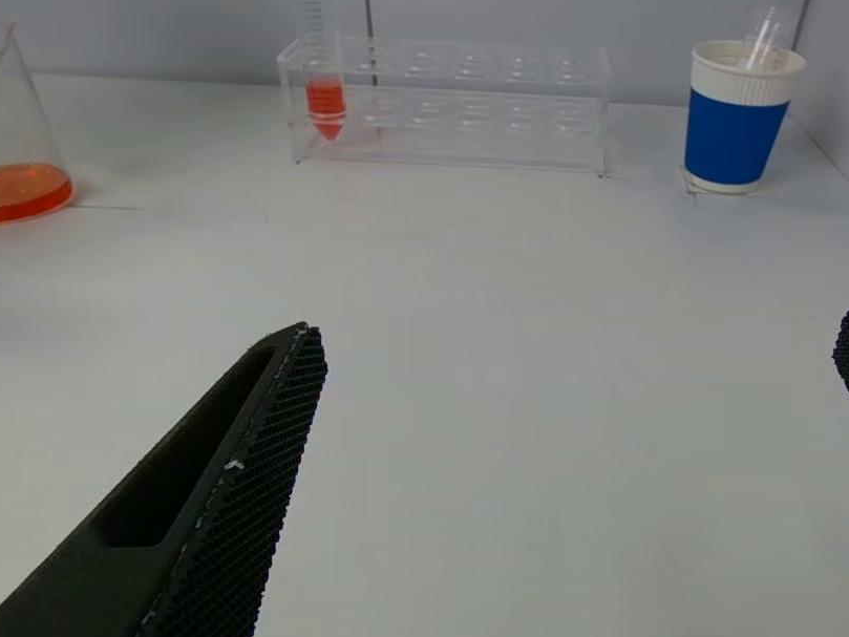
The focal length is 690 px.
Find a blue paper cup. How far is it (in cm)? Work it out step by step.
Position in the image: (739, 99)
Opposite edges: (689, 113), (781, 120)
Apparent span = √((781 − 689)² + (120 − 113)²) = 92 px
Physical span ≈ 6.2 cm
Distance = focal length × physical span ÷ apparent span = 690 × 6.2 ÷ 92 = 46.5 cm
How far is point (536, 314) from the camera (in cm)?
37.2
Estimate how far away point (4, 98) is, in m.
0.391
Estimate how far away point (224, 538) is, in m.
0.084
